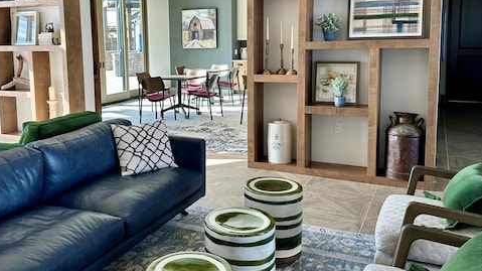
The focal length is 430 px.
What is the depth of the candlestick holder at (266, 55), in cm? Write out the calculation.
Edge pixels: (266, 36), (266, 74)
Actual span ≈ 39.8 cm
Span in pixels = 74 − 36 = 38 px
Distance = focal length × actual span / span in pixels = 430 × 39.8 / 38 = 450.4 cm
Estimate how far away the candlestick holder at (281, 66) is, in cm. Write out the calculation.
Edge pixels: (283, 43), (279, 74)
Actual span ≈ 32.8 cm
Span in pixels = √((283 − 279)² + (74 − 43)²) = 31 px
Distance = focal length × actual span / span in pixels = 430 × 32.8 / 31 = 455.0 cm
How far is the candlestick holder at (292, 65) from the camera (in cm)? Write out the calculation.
Edge pixels: (291, 47), (291, 75)
Actual span ≈ 27.2 cm
Span in pixels = 75 − 47 = 28 px
Distance = focal length × actual span / span in pixels = 430 × 27.2 / 28 = 417.7 cm
